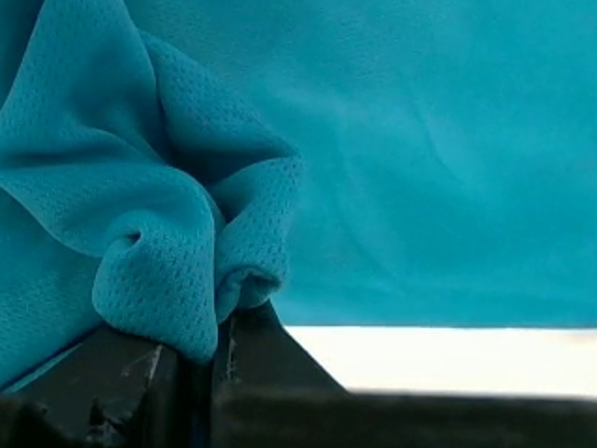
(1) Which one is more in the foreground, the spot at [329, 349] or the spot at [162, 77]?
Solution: the spot at [162, 77]
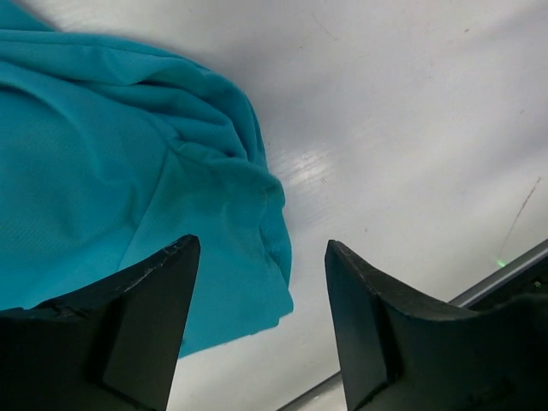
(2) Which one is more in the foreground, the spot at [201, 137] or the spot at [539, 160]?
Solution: the spot at [201, 137]
